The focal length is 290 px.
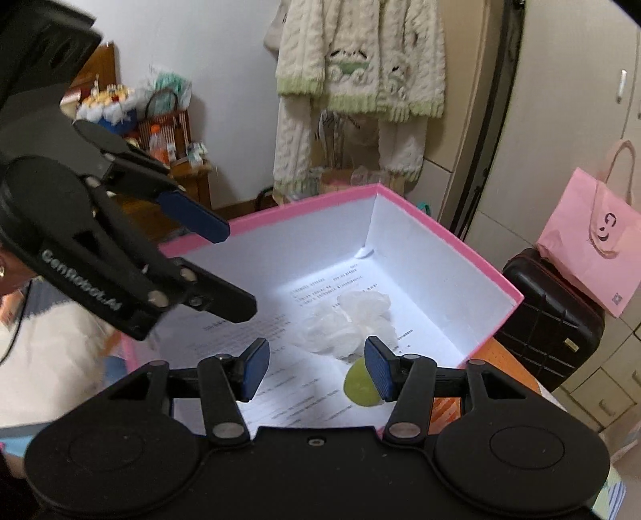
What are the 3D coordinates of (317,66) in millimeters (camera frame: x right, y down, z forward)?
(5, -549, 635)

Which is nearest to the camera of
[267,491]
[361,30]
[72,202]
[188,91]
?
[267,491]

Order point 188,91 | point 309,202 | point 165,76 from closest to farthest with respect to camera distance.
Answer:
point 309,202, point 165,76, point 188,91

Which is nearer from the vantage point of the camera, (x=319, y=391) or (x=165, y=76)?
(x=319, y=391)

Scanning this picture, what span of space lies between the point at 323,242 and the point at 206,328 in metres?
0.162

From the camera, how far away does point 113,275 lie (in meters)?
0.084

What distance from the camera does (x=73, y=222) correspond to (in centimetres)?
8.0

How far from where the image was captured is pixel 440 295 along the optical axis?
0.998ft

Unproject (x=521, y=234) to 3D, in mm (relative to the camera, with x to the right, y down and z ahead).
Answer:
(647, -136, 772)

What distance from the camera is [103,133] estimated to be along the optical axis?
5.52 inches

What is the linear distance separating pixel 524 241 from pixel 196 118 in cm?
138.1

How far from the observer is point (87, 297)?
8.1cm

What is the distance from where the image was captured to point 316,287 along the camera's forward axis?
1.172ft

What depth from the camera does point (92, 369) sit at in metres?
0.503

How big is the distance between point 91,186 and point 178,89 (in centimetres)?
115.6

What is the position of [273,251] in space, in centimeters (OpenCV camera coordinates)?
(-4.4, -2.7, 30.7)

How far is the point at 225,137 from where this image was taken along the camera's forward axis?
1263 millimetres

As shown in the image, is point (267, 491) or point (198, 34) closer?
point (267, 491)

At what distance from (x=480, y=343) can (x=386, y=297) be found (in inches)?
4.40

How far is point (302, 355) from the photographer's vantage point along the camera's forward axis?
29.1 cm

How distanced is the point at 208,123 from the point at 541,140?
1306 mm

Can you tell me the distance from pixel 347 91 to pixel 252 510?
891mm

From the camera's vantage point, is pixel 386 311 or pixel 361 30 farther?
pixel 361 30
